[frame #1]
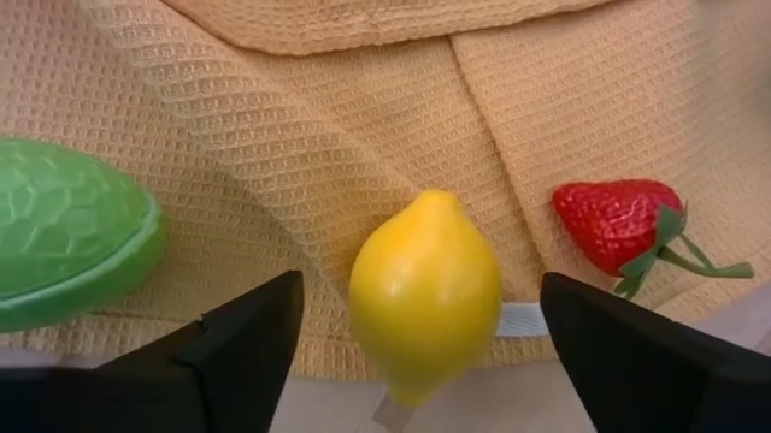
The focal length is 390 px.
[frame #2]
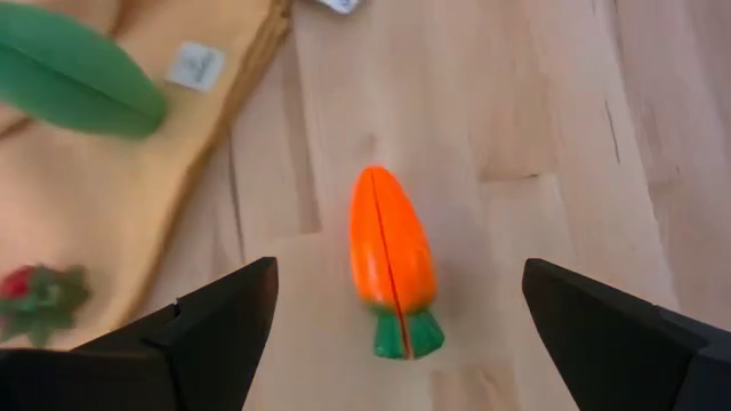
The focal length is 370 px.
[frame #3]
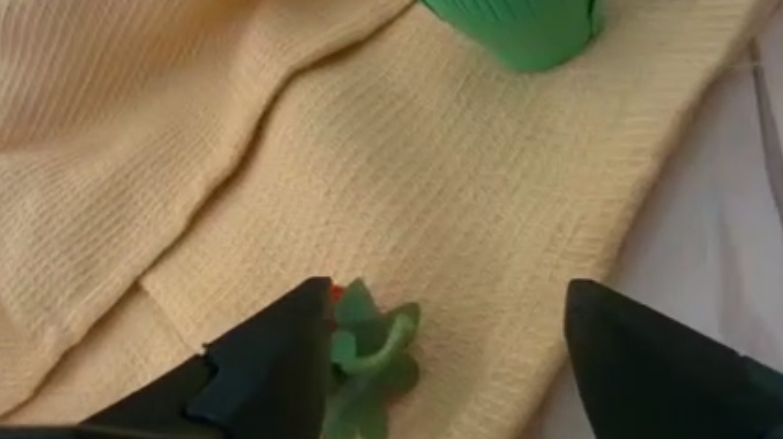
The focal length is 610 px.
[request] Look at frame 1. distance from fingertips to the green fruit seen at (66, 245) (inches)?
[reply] I'd put it at 3.4 inches.
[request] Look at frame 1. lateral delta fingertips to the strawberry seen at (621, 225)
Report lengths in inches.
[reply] My estimate is 2.3 inches right.
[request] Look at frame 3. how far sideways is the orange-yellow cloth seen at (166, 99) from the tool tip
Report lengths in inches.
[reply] Around 3.8 inches left.
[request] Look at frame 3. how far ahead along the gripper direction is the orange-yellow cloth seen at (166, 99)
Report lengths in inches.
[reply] Approximately 5.0 inches.
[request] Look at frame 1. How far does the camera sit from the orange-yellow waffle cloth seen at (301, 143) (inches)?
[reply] It's 4.3 inches away.
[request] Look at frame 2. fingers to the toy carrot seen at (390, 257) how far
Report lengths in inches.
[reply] It's 2.2 inches.
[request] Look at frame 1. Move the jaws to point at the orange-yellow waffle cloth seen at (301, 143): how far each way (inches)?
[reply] 1.4 inches left and 1.5 inches up.
